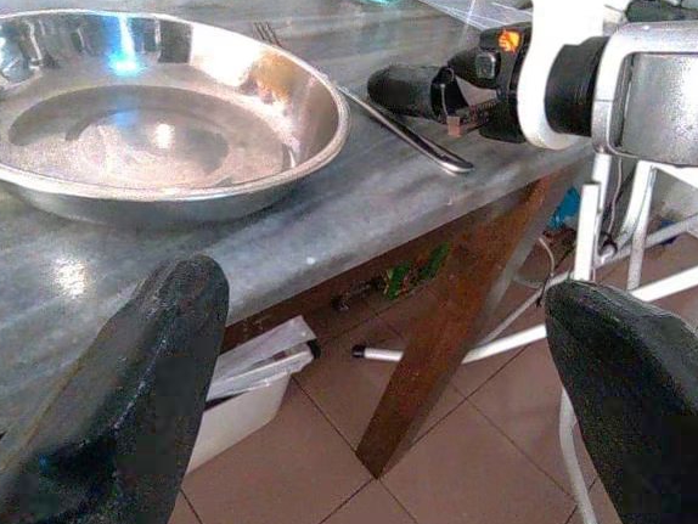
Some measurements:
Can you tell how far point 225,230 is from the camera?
~19.3 cm
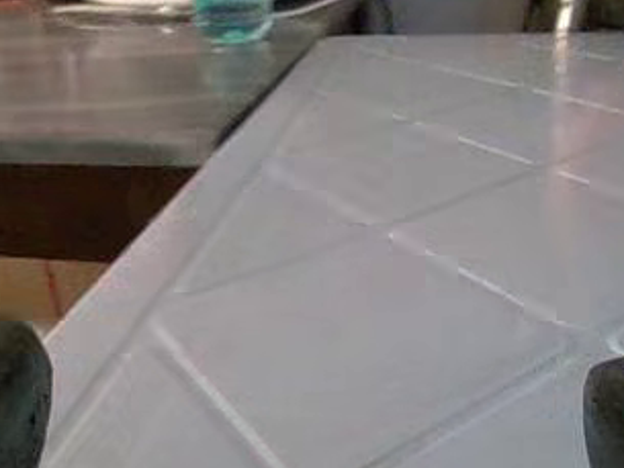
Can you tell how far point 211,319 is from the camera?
~26.7 cm
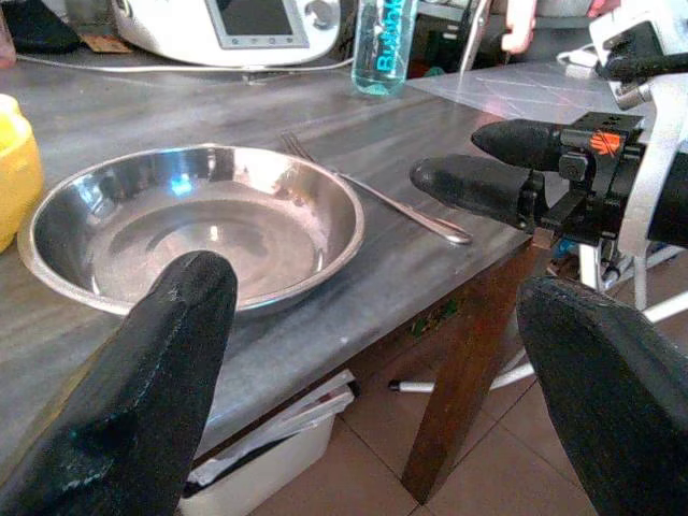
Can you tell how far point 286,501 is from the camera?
~81.4 cm
